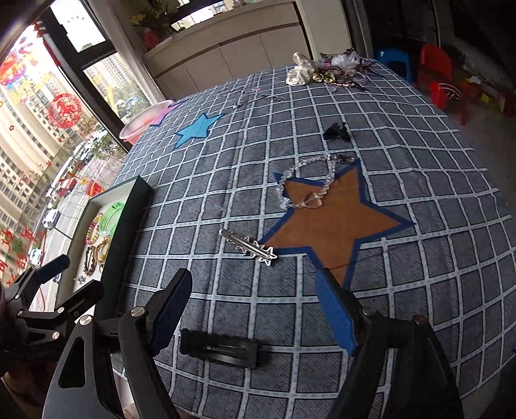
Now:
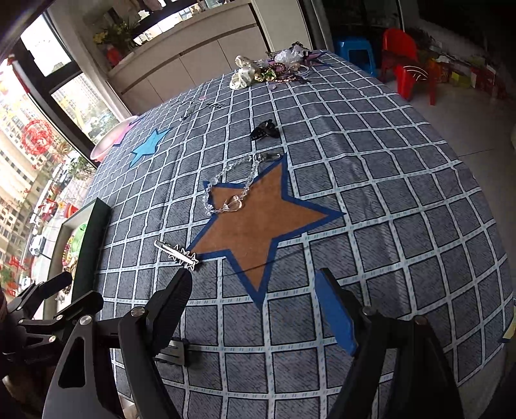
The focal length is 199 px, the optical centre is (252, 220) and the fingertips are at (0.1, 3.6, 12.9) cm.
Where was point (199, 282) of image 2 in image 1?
[274, 278]
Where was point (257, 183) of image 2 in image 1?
[335, 183]
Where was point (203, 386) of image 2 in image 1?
[267, 389]
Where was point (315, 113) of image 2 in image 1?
[380, 123]
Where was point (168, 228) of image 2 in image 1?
[234, 217]
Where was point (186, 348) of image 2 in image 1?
[258, 349]
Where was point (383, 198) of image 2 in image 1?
[443, 213]
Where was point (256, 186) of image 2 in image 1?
[334, 186]
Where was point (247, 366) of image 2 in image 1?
[322, 366]
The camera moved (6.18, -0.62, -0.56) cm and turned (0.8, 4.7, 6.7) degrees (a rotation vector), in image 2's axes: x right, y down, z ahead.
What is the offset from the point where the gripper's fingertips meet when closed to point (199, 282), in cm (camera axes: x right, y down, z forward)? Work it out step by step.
Same point in image 1: (274, 278)
Lens distortion: too large to triangulate
Depth: about 17.5 cm
Right of the camera: about -5.0 cm
Down from the camera: about 5.8 cm
Offset = (right, down, depth) - fingertips = (-5.0, 5.8, 17.5) - (0.1, 3.6, 12.9) = (-5.1, 2.2, 4.6) cm
Would closing now pinch that exact spot? no
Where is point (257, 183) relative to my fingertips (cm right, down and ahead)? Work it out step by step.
Same point in image 1: (335, 183)
Lens distortion: too large to triangulate
Depth: about 21.0 cm
Right of the camera = (x - centre x) * depth / focal length = (257 - 252) * 21.0 / 199 = 0.5 cm
Down from the camera = (y - centre y) * depth / focal length = (183 - 220) * 21.0 / 199 = -3.9 cm
Offset = (right, down, depth) - fingertips = (0.5, -3.9, 21.0) - (0.1, 3.6, 12.9) = (0.4, -7.5, 8.1) cm
Would closing now pinch that exact spot? no
